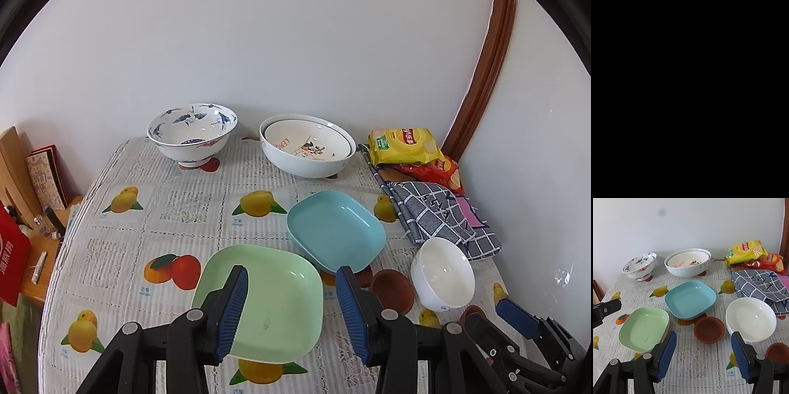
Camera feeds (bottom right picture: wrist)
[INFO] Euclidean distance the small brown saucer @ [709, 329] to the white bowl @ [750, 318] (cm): 11
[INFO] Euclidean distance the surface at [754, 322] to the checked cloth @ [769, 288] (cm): 15
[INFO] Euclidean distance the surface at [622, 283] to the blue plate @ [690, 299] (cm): 40
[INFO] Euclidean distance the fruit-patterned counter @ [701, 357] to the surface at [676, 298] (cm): 21
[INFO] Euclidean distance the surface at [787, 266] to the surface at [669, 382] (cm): 76
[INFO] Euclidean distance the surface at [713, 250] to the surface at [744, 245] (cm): 17
